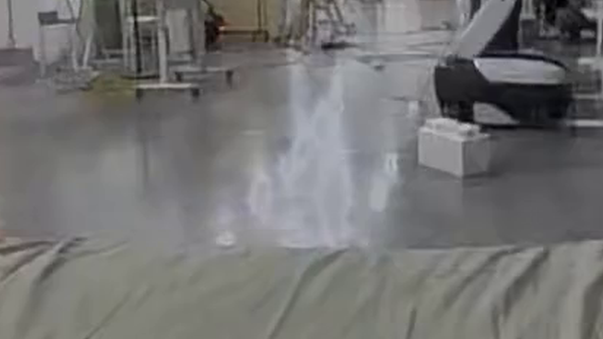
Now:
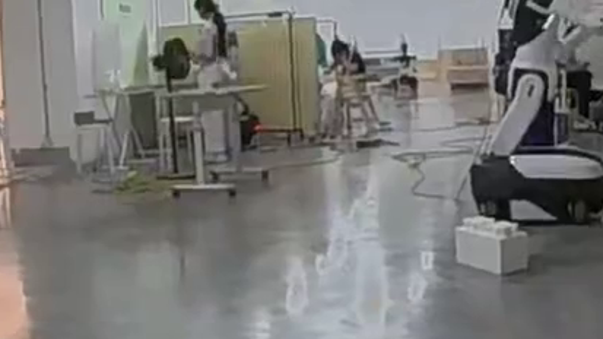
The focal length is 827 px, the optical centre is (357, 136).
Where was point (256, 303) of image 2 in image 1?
[219, 202]
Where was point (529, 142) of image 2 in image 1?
[495, 46]
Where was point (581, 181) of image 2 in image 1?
[545, 87]
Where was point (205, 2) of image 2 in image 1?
out of view
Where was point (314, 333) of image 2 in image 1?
[276, 232]
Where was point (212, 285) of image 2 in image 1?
[175, 185]
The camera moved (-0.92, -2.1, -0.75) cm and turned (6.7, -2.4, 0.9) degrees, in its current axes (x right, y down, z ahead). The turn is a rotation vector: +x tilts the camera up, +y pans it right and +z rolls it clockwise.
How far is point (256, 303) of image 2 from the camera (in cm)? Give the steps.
Match in image 1: (219, 202)
Lens distortion: small
Without the rotation = (219, 202) rotated by (-6.7, 2.4, -0.9) degrees = (254, 302)
Disparity in x = 254 - 256 = -2 px, too small to triangulate
Depth ≈ 324.5 cm
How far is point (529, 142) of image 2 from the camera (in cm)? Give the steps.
Match in image 1: (495, 46)
Lens distortion: small
Without the rotation = (495, 46) rotated by (-6.7, 2.4, -0.9) degrees = (529, 140)
Disparity in y = 140 - 142 = -2 px, too small to triangulate
Depth ≈ 437.6 cm
